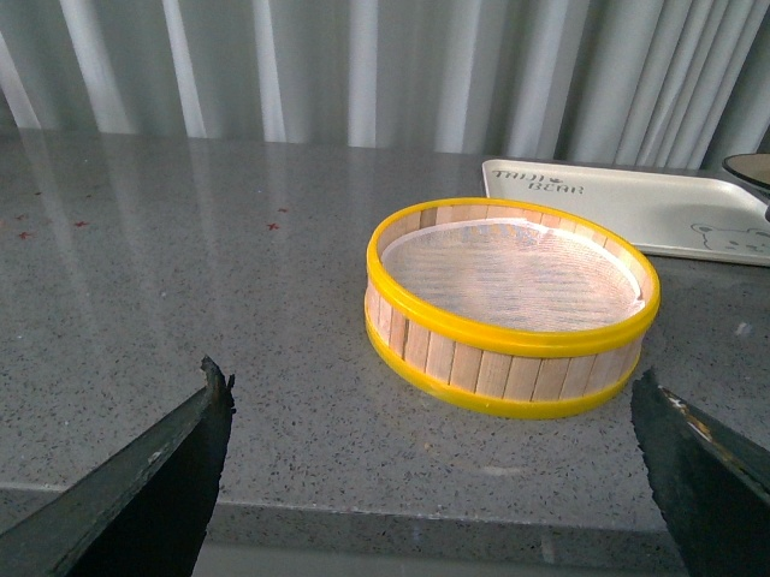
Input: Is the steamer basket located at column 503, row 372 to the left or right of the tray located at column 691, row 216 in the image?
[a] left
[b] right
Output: [a]
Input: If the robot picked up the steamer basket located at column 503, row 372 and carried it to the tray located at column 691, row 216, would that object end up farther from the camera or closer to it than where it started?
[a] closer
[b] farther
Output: [b]
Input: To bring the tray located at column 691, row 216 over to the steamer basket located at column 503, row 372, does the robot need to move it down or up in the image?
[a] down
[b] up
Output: [a]
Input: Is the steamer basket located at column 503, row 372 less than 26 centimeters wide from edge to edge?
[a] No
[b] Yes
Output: [b]
